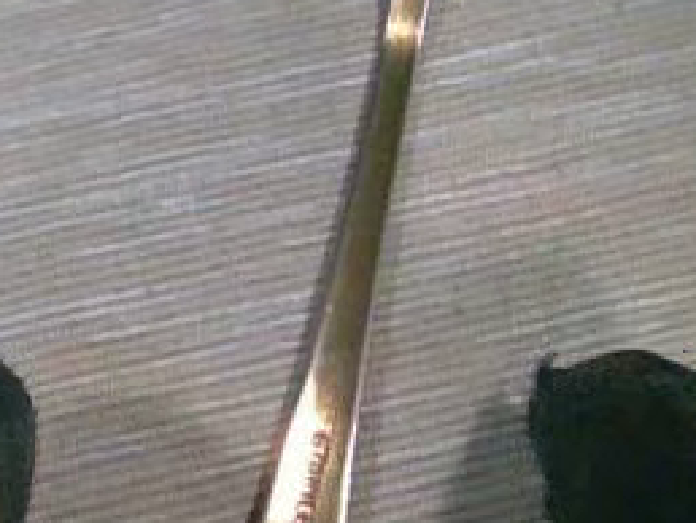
**Give me the range from the camera to pixel column 295, row 257. (in inches)**
4.7

**Let me know the depth of pixel column 489, row 424. (in inches)**
4.4

**From the camera's viewpoint, is pixel column 581, row 9 closer in than pixel column 497, row 481? (Y/N)**
N

**Say the depth of pixel column 629, row 84. (in inches)**
5.1

**Measure the straight-line distance from pixel column 581, row 9 to pixel column 497, row 481. (in inches)**
2.3

**distance from camera to pixel column 567, row 136? (in inches)**
5.0

**Looking at this photo, what's the depth of pixel column 187, row 90? (in inches)**
5.0

**Find the distance between pixel column 489, row 424 and pixel column 567, row 136. (in inches)**
1.4

